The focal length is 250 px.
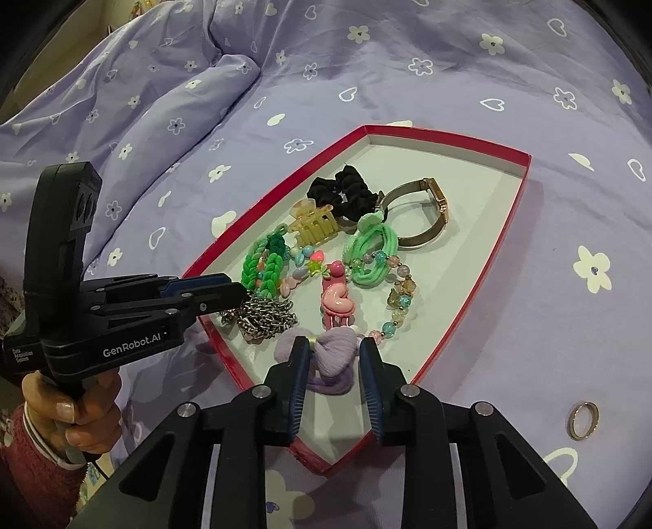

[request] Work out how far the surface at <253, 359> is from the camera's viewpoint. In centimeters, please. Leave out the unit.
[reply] 16.4
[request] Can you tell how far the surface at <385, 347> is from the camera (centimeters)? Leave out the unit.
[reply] 14.0
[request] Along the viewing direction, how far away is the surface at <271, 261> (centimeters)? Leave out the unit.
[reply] 18.4
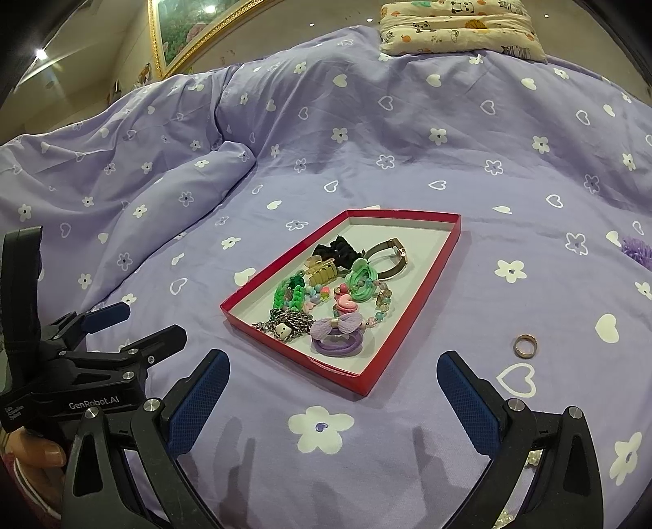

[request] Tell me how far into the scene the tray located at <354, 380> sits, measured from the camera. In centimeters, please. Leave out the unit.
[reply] 16.3
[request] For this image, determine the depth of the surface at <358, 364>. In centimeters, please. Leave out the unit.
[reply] 20.2
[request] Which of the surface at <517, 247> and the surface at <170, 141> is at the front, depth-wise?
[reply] surface at <517, 247>
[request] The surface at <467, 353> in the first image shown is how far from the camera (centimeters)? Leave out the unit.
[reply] 12.2
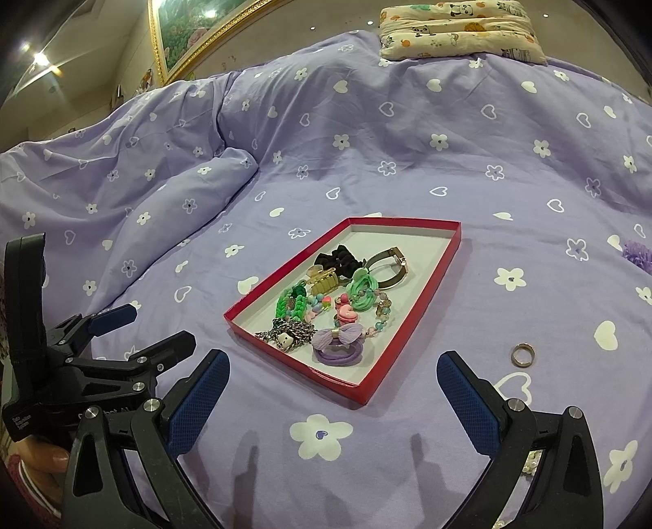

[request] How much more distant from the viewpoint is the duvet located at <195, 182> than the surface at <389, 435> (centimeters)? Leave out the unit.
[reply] 48.2
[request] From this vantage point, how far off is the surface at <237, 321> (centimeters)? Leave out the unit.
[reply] 31.0
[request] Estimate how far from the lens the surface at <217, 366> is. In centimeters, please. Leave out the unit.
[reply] 9.5
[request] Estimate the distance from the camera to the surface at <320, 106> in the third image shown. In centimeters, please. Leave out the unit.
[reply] 54.2
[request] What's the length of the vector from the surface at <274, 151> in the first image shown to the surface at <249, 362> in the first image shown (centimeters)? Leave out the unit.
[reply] 29.8
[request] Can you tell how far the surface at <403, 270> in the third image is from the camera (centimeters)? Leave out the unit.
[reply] 29.6
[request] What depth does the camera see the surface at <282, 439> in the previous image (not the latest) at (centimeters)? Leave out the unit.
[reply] 14.3
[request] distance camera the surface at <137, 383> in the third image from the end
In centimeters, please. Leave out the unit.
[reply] 16.4
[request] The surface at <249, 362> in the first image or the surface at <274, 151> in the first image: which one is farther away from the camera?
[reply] surface at <274, 151> in the first image
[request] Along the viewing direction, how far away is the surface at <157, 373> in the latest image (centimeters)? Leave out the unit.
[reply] 11.5
